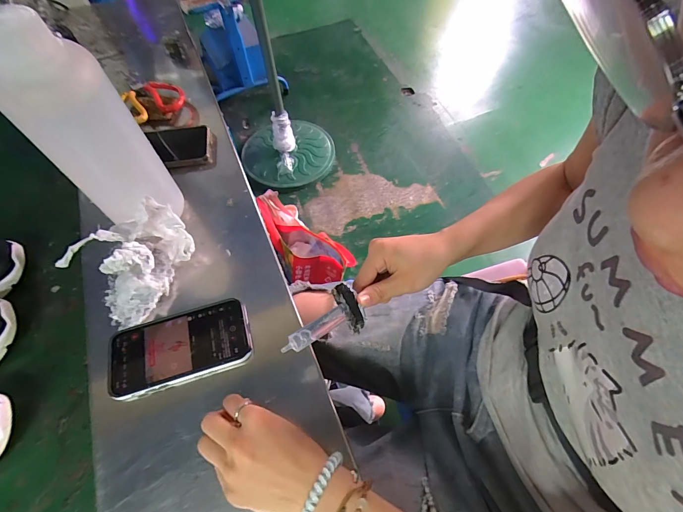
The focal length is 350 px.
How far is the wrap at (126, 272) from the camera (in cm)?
39.7
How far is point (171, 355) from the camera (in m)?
0.378
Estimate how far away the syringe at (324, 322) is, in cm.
32.5
